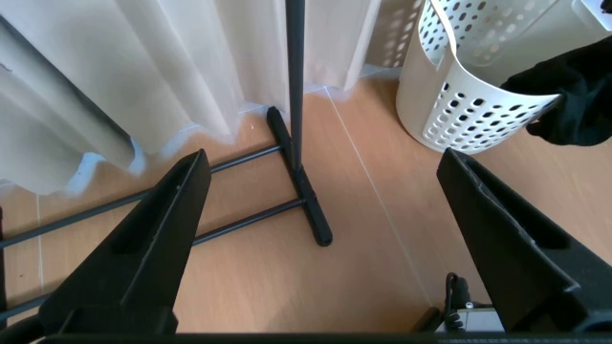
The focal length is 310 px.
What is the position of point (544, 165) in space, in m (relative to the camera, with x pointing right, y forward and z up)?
(0.693, 0.888, 0.020)

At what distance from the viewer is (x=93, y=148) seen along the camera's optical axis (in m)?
0.768

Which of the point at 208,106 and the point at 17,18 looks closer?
the point at 17,18

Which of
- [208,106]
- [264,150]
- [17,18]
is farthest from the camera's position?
[264,150]

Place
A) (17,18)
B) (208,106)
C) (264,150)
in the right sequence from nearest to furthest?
1. (17,18)
2. (208,106)
3. (264,150)

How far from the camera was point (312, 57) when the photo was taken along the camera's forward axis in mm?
843

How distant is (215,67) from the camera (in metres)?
0.682

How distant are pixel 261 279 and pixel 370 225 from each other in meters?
0.305

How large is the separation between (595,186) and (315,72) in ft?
2.778

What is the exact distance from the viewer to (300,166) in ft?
2.659

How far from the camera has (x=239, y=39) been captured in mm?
673

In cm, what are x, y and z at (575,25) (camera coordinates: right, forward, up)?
(65.0, 74.2, 35.2)

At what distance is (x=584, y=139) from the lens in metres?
0.611

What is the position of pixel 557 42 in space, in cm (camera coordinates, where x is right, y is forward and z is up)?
(64.0, 78.1, 32.8)

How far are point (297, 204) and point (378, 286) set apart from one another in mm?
279

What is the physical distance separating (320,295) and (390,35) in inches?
27.82

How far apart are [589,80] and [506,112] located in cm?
13.3

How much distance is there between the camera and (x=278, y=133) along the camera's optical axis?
88.4 centimetres

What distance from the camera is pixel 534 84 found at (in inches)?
24.83

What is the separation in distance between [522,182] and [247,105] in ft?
2.647

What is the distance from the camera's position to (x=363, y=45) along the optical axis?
0.786 metres

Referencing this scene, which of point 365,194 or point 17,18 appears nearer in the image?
point 17,18

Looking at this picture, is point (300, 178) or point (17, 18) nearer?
point (17, 18)
